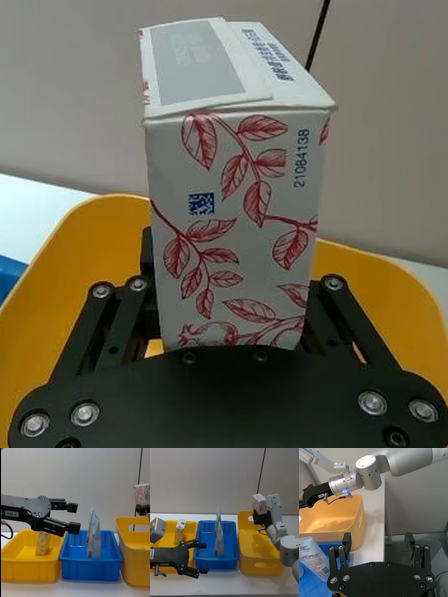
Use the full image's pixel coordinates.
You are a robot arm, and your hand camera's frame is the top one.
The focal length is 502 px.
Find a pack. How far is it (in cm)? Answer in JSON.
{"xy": [229, 207], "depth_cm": 10.5}
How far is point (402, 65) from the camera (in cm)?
33.0
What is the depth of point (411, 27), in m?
0.314
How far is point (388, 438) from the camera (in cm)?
9.9
